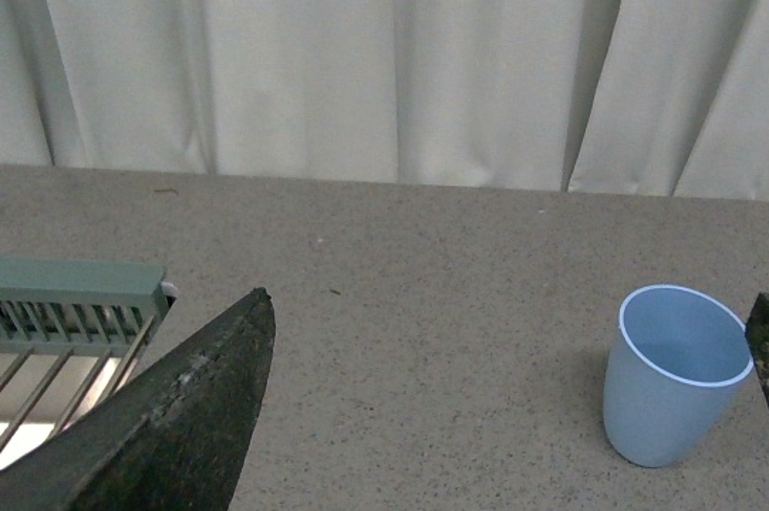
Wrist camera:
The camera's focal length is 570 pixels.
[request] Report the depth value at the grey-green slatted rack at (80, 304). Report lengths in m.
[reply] 0.471m
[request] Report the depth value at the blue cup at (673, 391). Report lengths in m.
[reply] 0.320m
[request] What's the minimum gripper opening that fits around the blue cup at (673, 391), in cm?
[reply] 7.7cm
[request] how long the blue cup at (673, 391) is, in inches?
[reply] 4.7in
